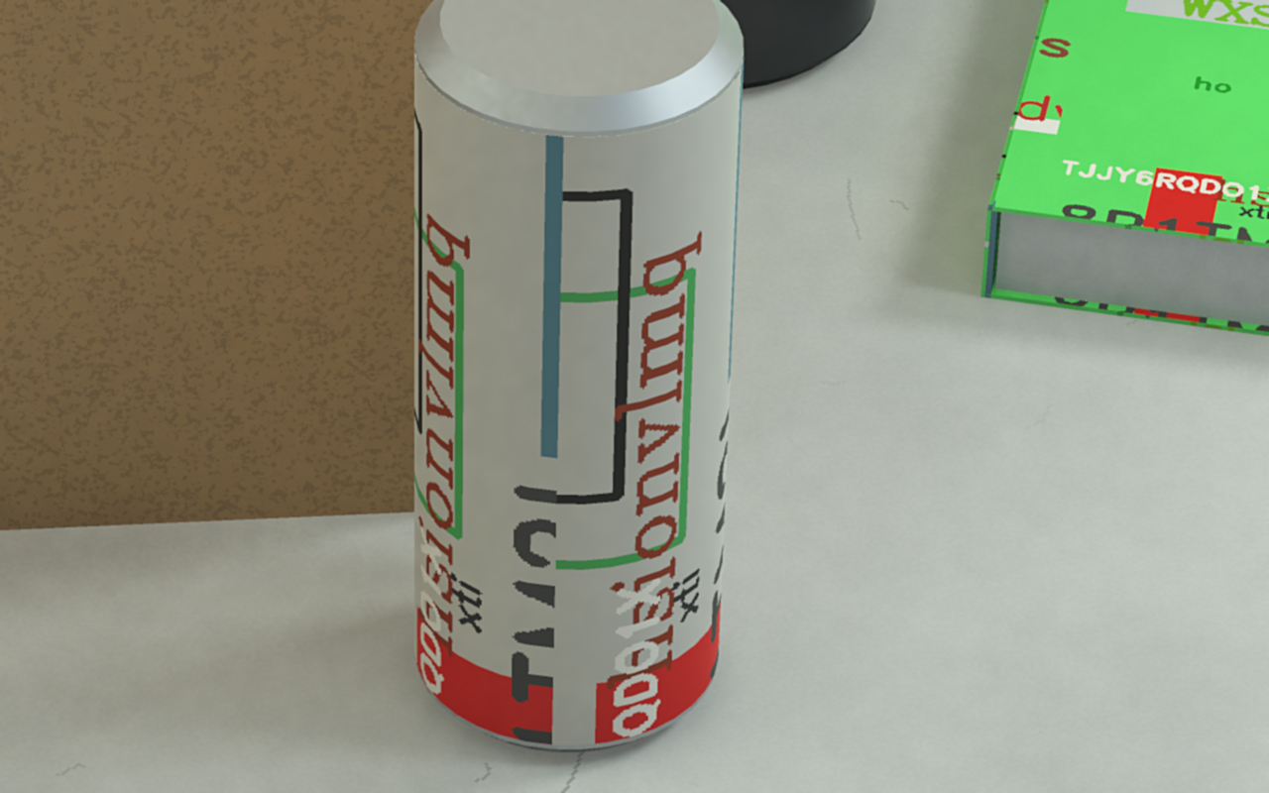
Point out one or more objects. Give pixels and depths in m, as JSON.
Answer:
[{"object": "can", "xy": [572, 360], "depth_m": 0.863}]

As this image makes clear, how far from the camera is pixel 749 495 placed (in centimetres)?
97.7

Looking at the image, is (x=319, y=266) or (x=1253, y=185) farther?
(x=1253, y=185)

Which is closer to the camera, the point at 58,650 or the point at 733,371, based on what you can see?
the point at 58,650

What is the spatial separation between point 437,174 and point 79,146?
0.289ft

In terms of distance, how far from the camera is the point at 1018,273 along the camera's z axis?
3.372 ft

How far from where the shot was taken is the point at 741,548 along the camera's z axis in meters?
0.96

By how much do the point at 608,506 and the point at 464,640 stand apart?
42 mm

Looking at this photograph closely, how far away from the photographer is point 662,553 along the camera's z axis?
892mm

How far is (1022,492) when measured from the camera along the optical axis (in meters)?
0.98

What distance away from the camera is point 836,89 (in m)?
1.09

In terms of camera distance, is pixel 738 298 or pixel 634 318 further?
pixel 738 298

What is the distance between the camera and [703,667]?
919mm

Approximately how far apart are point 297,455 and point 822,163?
6.14 inches

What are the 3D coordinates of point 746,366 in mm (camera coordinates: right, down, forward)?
(21, -6, 1010)

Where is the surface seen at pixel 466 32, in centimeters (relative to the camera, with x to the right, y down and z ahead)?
(-2.7, -5.8, 85.2)

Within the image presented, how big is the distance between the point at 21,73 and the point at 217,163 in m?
0.04

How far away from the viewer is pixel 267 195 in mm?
927
